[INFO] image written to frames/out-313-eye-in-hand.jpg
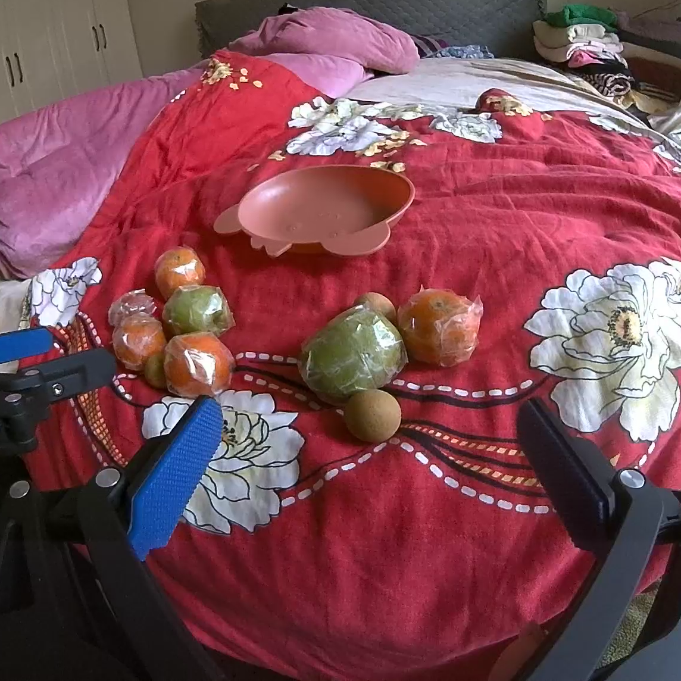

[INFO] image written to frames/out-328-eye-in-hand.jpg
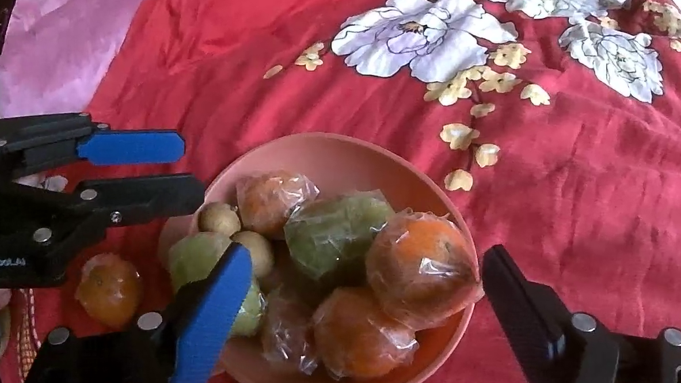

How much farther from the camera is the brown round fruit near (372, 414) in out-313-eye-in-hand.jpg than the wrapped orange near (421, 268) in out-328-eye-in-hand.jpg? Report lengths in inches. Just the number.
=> 1.7
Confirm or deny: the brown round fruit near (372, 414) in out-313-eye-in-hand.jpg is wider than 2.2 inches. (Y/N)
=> N.
